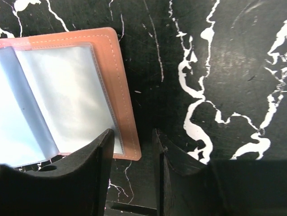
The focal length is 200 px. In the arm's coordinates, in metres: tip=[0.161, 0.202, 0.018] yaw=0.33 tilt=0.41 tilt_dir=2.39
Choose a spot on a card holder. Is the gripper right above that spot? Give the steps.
Card holder: pixel (120, 67)
Going straight down, the gripper lands at: (132, 131)
Gap right in the picture ~ -0.007 m
Gap up in the picture ~ 0.050 m
Picture right, in the arm's axes = (cos(yaw), sin(yaw)) = (cos(0.33), sin(0.33)) = (0.946, 0.324)
Picture up, in the arm's axes = (-sin(yaw), cos(yaw)) = (-0.324, 0.946)
Move = gap right * picture right + gap up * picture up = -0.007 * (0.946, 0.324) + 0.050 * (-0.324, 0.946) = (-0.023, 0.045) m
Target = tip + move = (0.161, 0.202) + (-0.023, 0.045) = (0.138, 0.247) m
Distance to move = sqrt((-0.023)**2 + 0.045**2) = 0.051 m
Lined up (within 0.02 m)? 0.051 >= 0.02, so no
